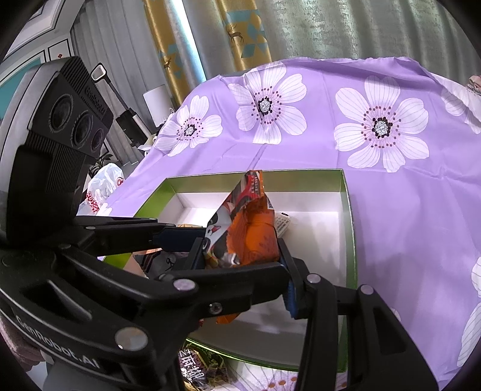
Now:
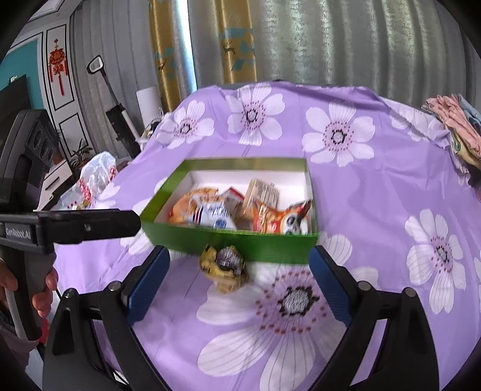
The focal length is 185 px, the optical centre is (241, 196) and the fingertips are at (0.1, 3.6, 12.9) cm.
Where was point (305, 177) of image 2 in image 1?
[342, 198]
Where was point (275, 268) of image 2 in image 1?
[272, 371]
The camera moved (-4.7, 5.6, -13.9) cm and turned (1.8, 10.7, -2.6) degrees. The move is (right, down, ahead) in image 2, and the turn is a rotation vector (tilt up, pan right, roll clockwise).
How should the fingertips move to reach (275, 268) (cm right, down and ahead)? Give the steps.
Match in image 1: (272, 371)
Lens distortion: too large to triangulate
Estimated depth ≈ 24.7 cm
Right of the camera ≈ 4.8 cm
Down from the camera ≈ 10.2 cm
Offset = (right, down, depth) - fingertips = (4.8, 10.2, 24.7) - (0.1, 3.6, 12.9) = (4.7, 6.6, 11.8) cm
Between the fingers? no
